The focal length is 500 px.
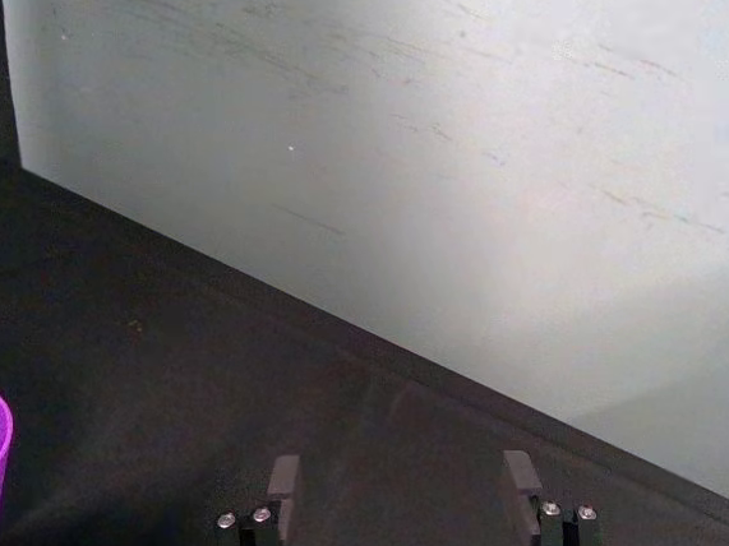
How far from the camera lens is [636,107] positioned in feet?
1.832

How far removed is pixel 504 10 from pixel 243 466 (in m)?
0.548

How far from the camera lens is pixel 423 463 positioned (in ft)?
1.037

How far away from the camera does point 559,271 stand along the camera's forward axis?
0.646 meters

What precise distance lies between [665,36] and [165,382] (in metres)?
0.585

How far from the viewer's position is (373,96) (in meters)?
0.649

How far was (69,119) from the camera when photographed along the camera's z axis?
0.815 m

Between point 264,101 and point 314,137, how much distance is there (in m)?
0.086

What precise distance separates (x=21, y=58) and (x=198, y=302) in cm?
69.3

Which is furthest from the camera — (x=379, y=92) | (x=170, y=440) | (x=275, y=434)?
(x=379, y=92)

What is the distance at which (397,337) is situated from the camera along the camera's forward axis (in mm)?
757

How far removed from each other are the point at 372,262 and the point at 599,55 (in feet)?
1.235

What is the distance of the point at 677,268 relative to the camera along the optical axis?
0.598m

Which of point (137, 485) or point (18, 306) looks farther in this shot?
point (18, 306)

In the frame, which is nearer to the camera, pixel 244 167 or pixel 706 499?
pixel 706 499

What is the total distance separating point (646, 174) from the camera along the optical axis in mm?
576

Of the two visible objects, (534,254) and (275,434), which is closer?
(275,434)

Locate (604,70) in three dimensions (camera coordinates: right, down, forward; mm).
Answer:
(266, -224, 557)

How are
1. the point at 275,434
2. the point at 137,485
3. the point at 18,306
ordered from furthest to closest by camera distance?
the point at 18,306 → the point at 275,434 → the point at 137,485

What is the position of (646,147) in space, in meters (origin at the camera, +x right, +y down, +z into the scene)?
(0.320, -0.143, 0.568)

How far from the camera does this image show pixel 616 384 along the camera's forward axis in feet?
2.206

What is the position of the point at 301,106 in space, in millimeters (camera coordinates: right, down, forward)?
(-84, -225, 683)

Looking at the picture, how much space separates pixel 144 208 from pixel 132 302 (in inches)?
20.52
